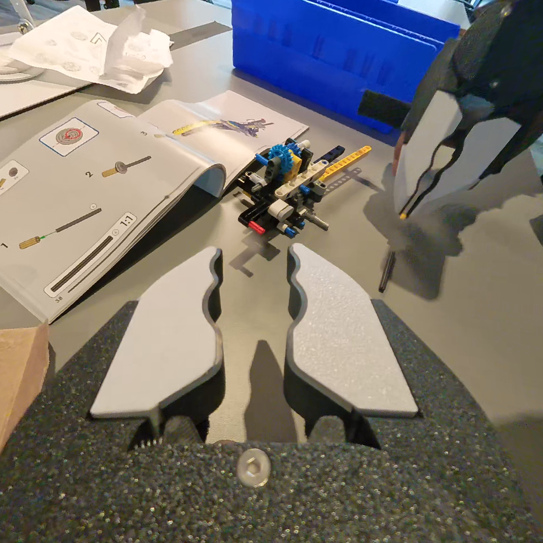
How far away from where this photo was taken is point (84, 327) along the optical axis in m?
0.165

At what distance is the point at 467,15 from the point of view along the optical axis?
188.7cm

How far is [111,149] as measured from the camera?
21.5 cm

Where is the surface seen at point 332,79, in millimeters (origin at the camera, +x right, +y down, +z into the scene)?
(81, -258, 394)

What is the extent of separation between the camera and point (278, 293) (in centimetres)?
20.9

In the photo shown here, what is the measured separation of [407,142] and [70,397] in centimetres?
26.9

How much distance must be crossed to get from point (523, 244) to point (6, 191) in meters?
0.458

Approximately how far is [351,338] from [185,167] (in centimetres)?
18.6

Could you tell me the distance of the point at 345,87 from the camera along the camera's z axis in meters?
0.393

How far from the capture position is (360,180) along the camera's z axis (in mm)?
325

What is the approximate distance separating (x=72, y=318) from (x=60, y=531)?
15.2 centimetres

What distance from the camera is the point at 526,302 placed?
256 millimetres

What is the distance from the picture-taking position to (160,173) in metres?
0.210

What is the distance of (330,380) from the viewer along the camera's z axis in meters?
0.069

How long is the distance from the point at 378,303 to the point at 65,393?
3.46 inches

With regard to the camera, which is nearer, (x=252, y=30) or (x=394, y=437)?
(x=394, y=437)

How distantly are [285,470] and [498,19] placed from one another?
29.2 cm

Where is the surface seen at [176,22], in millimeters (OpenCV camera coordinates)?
(-181, -471, 539)

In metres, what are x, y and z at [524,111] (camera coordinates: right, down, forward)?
(0.175, -0.112, 0.211)

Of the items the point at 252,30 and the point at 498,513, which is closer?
the point at 498,513
